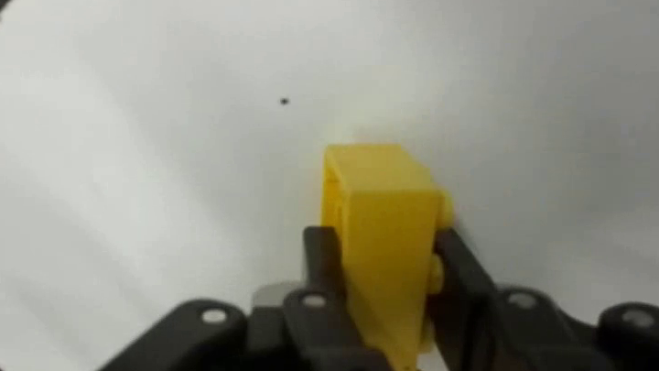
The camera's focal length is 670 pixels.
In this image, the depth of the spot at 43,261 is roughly 18.6 cm.
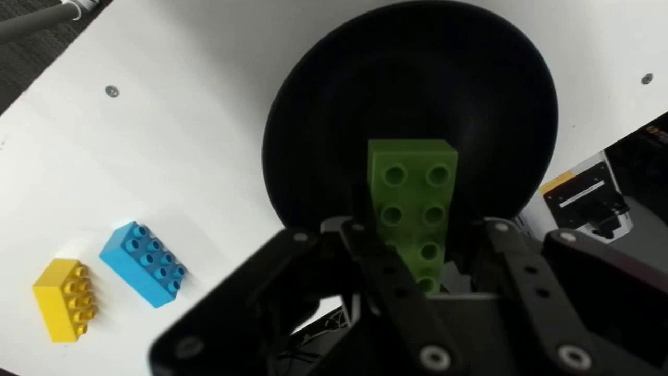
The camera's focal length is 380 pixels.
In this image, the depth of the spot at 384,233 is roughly 16.2 cm.
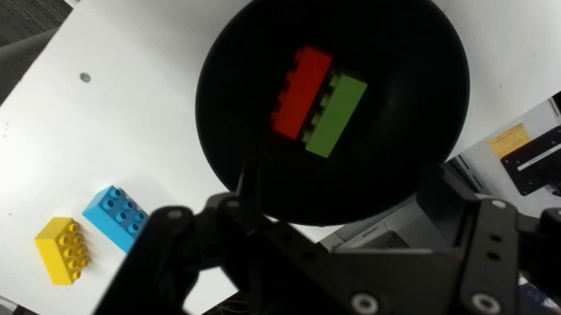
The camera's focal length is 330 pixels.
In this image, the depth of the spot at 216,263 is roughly 11.7 cm.
